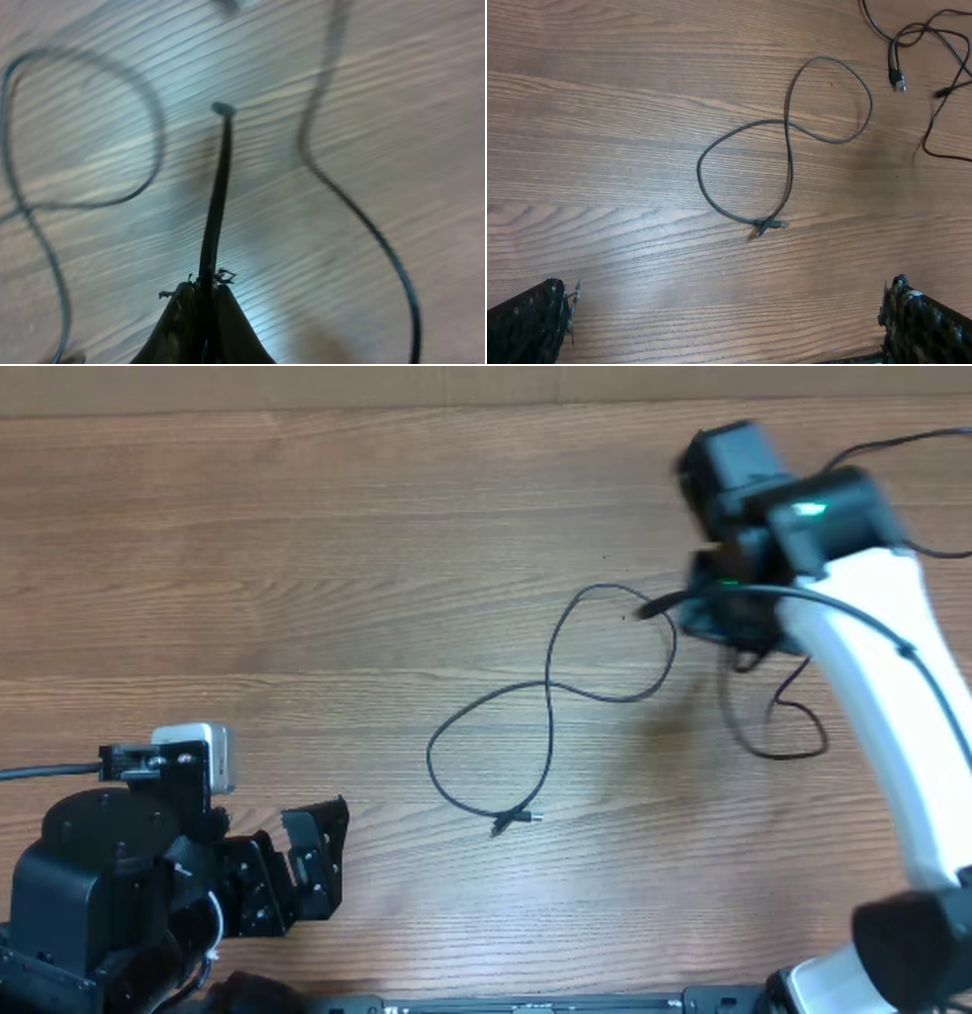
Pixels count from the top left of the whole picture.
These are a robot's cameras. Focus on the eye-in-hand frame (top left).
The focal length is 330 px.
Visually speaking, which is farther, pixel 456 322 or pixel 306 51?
pixel 456 322

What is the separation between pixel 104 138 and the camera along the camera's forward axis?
286 millimetres

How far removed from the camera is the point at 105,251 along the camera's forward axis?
0.303 m

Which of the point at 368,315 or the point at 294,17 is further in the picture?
the point at 368,315

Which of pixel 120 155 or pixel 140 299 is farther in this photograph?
pixel 140 299

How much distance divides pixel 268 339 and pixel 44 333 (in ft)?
0.746

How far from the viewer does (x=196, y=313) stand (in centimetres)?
7.3

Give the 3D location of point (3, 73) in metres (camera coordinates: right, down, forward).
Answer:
(-0.207, -0.094, 0.263)

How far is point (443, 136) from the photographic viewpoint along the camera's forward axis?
33.6cm

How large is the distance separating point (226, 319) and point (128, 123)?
0.253 meters

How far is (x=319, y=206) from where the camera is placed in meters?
0.329

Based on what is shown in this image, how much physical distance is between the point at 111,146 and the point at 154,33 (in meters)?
0.106

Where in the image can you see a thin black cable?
[216, 192]

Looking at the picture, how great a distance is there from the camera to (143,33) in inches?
10.89

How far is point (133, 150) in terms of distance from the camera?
292mm

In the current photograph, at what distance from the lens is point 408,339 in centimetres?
37.1

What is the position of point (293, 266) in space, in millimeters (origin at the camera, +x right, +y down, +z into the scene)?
(50, 85, 336)

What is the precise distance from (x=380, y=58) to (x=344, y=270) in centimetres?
20.7
